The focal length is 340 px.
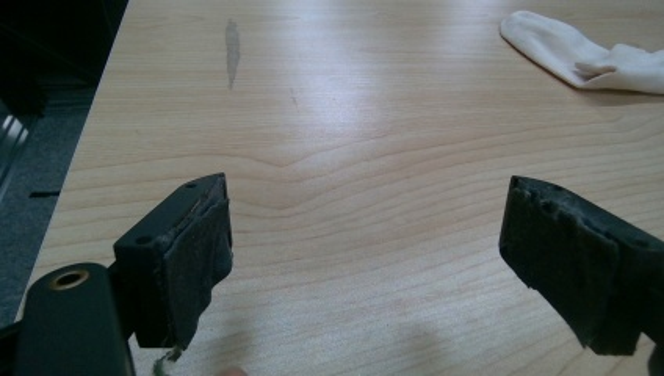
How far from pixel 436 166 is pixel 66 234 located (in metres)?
0.160

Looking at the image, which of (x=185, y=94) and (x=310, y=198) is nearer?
(x=310, y=198)

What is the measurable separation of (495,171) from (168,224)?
15.7 centimetres

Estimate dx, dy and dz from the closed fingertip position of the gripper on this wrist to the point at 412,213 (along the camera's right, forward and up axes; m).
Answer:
(0.026, 0.036, -0.004)

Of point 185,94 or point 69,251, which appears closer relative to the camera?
point 69,251

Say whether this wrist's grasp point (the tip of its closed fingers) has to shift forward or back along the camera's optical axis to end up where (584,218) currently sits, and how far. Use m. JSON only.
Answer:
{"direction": "back", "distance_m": 0.044}

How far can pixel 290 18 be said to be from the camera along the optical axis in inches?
10.35

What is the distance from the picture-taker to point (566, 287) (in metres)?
0.074

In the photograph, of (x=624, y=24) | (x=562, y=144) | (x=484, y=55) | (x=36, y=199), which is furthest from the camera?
(x=36, y=199)

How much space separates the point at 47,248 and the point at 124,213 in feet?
0.087

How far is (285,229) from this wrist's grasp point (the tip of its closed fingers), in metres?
0.038

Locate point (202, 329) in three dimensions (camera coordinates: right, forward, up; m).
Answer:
(-0.042, 0.109, -0.046)

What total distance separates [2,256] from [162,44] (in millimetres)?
777

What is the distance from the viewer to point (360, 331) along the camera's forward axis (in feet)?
0.374

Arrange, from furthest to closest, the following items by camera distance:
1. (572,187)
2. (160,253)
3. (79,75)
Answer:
(79,75), (572,187), (160,253)

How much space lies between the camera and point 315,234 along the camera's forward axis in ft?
0.451

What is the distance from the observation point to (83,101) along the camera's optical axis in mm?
1000

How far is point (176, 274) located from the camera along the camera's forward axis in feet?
0.219

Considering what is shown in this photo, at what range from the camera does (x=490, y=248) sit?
5.56 inches

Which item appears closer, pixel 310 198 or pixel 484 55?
pixel 310 198

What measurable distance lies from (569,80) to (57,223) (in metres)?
0.306

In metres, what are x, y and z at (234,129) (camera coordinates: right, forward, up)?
(-0.050, 0.173, 0.030)

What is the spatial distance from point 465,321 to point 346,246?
0.165 ft

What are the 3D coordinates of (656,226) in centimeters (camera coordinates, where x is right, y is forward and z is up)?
(15.2, 15.9, -1.8)

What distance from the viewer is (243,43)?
231 mm

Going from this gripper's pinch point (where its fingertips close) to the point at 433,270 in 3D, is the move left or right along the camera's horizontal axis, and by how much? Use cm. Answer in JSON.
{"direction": "right", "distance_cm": 3.0}

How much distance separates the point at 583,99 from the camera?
228 millimetres
